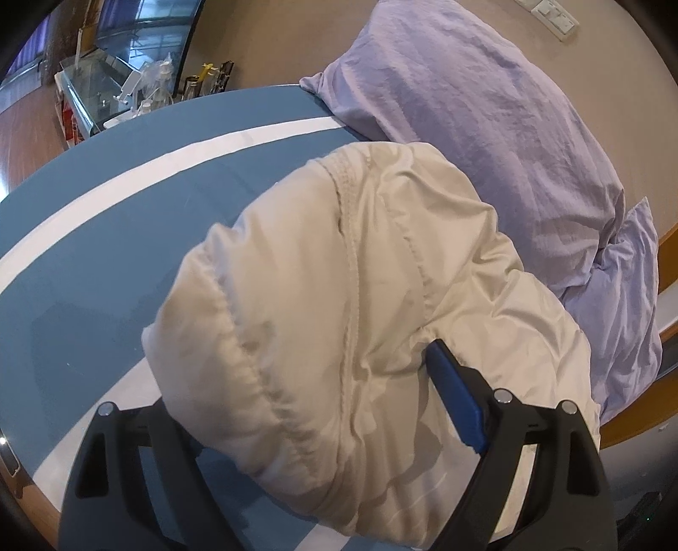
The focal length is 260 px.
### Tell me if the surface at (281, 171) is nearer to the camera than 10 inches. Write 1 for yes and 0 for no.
1

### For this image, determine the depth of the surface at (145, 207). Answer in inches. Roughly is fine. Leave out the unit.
5

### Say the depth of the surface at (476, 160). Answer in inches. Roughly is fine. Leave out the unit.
12

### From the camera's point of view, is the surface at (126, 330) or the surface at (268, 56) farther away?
surface at (268, 56)

